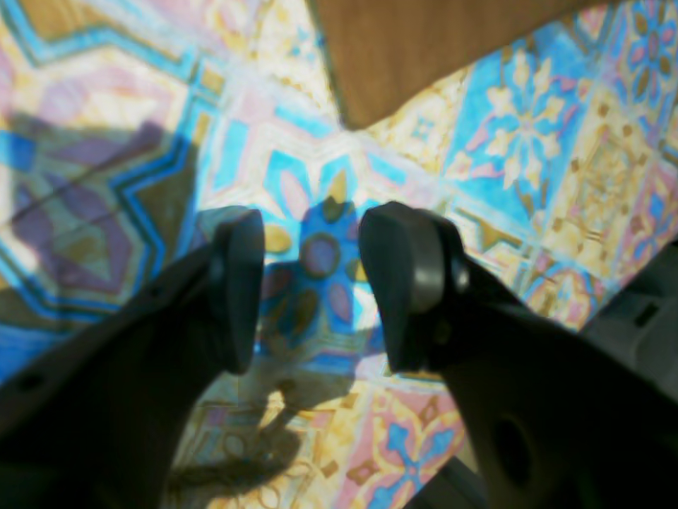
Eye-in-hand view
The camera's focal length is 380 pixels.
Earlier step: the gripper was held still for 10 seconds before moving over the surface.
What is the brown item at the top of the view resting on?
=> The brown item is lying on a surface with a colourful tile pattern.
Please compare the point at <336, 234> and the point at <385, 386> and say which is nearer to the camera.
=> The point at <336, 234>.
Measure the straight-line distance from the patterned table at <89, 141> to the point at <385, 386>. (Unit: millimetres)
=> ~149 mm.
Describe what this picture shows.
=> Two dark gripper fingers reach over a surface with a colourful floral and geometric tile pattern, with part of a plain brown item at the top.
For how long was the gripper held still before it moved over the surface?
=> It was held still for 10 seconds.
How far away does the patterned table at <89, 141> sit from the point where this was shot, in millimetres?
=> ~100 mm.
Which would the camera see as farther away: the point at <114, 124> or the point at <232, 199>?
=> The point at <232, 199>.
